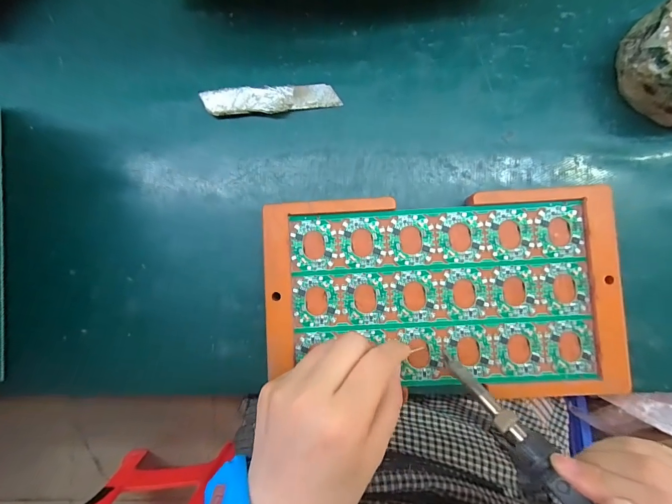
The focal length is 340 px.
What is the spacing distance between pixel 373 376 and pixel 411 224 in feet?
0.361

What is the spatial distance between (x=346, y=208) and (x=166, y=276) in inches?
5.63

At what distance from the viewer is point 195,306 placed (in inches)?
9.88

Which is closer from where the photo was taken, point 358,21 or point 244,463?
point 244,463

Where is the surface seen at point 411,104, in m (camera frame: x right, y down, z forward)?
(0.056, -0.111, 0.256)

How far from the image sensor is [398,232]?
24.1cm

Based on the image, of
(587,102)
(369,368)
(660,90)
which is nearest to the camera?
(369,368)

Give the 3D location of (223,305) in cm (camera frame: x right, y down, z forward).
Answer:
(-8.3, 4.0, 25.2)

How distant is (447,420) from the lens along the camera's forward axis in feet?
1.061

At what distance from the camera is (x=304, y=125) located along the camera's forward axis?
10.11 inches

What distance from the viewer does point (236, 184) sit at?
0.845 feet

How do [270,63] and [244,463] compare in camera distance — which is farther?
[270,63]

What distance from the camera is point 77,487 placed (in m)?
1.028

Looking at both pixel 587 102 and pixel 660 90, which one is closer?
pixel 660 90

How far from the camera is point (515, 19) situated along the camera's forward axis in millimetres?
255

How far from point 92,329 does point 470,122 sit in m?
0.319

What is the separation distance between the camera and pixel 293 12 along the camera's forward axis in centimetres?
26.2

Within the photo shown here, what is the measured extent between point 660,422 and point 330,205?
0.704m

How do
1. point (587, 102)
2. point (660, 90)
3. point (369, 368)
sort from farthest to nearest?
point (587, 102) > point (660, 90) > point (369, 368)

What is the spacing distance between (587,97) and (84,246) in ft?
1.284

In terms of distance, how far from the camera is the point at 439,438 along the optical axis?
307mm

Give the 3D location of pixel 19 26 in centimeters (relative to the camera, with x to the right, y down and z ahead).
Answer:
(-24.9, -17.8, 26.9)

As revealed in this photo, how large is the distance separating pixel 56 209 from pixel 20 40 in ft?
0.457
